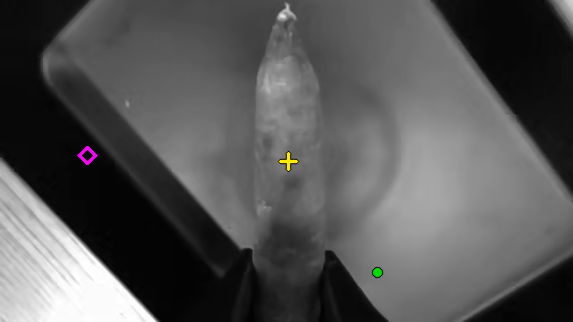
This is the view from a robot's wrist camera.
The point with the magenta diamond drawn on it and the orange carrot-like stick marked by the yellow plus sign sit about 0.14 metres from each other.
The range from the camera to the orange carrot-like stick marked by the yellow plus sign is 0.08 metres.
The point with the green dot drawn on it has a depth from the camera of 0.16 metres.
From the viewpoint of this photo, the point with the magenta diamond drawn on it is 0.16 metres away.
